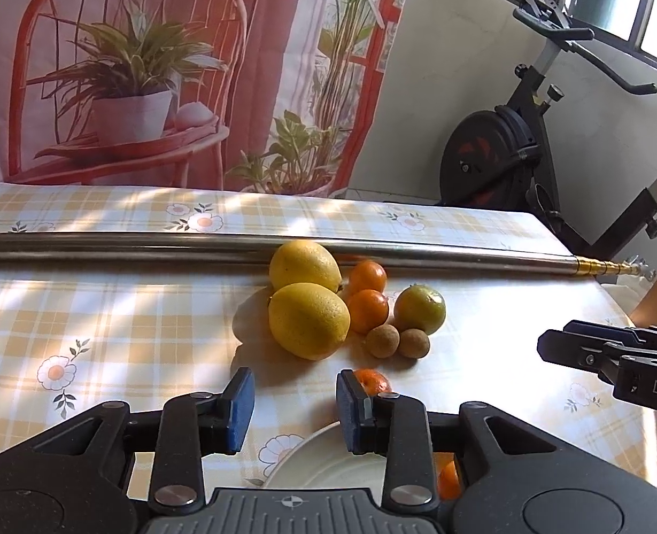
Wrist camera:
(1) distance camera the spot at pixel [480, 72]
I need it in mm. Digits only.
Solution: 1419
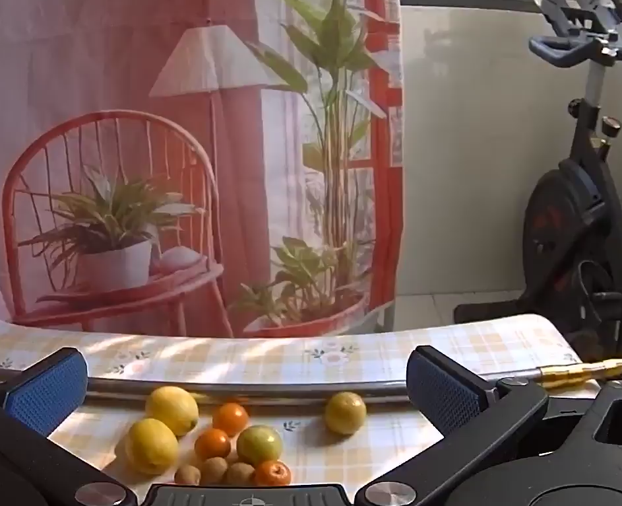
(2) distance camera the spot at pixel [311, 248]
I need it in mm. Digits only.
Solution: 1124
